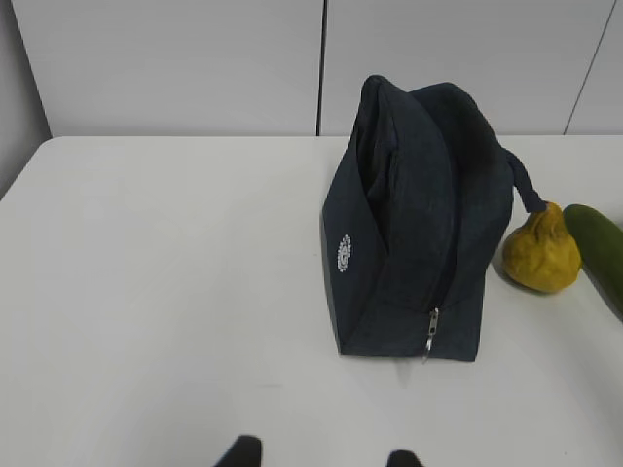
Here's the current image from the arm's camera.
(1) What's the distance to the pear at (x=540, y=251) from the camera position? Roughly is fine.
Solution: 404 mm
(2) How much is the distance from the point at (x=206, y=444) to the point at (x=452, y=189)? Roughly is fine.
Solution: 237 mm
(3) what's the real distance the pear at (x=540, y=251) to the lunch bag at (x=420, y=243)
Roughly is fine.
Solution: 152 mm
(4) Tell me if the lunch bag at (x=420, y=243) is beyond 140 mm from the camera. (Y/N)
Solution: Y
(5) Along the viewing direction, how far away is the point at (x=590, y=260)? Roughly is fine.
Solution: 454 mm
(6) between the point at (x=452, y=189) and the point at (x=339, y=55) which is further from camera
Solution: The point at (x=339, y=55)
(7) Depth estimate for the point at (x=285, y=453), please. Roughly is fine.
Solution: 322 mm
